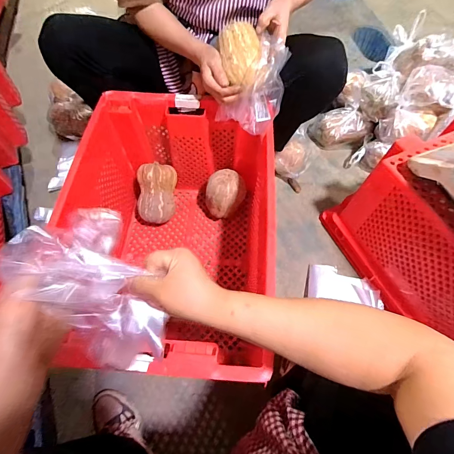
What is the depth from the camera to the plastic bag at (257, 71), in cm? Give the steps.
Edge pixels: (249, 23), (249, 133)
Real size parallel to the image plane ≈ 24.9 cm
Size in pixels = 133 − 23 = 110 px
Focal length ≈ 310 px
Distance = focal length × real size ÷ size in pixels = 310 × 24.9 ÷ 110 = 70.2 cm
